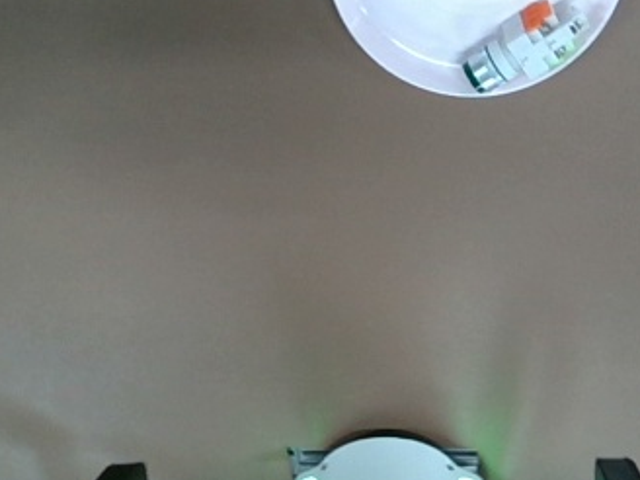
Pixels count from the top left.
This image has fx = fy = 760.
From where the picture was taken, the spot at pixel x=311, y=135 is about 0.55 meters away.
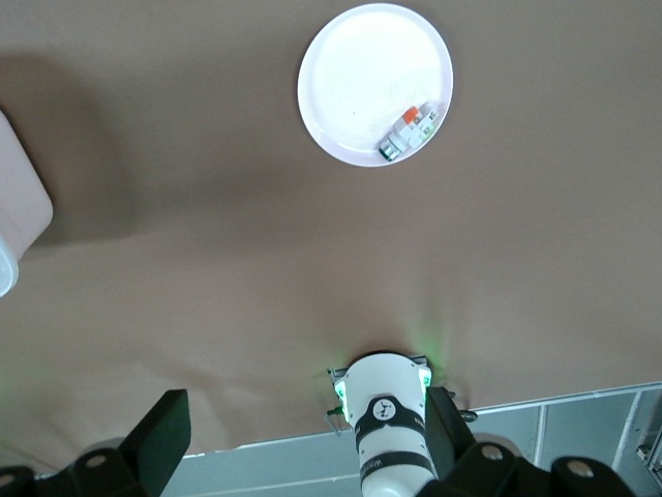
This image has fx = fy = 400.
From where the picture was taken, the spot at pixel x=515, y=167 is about 0.55 meters away.
